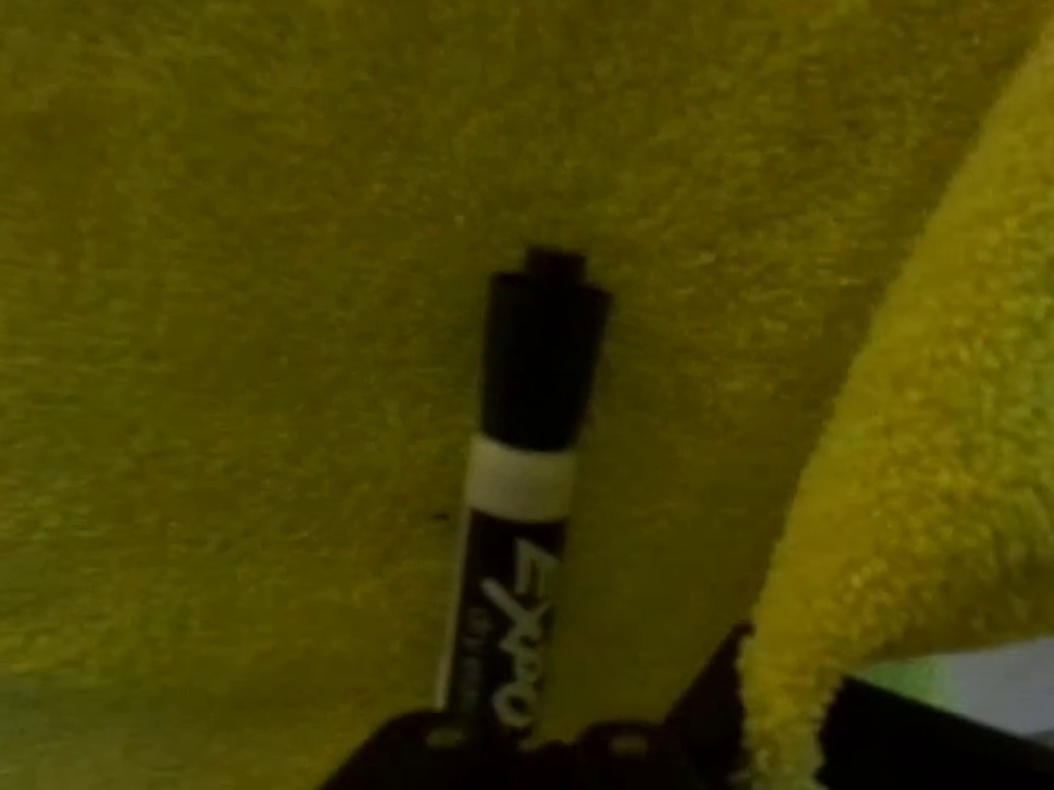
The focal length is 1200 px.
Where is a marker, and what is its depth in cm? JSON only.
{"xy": [544, 326], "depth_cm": 16.6}
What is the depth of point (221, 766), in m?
0.219
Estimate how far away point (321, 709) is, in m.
0.211
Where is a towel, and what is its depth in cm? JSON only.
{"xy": [71, 195], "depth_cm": 18.8}
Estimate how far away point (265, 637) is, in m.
0.209
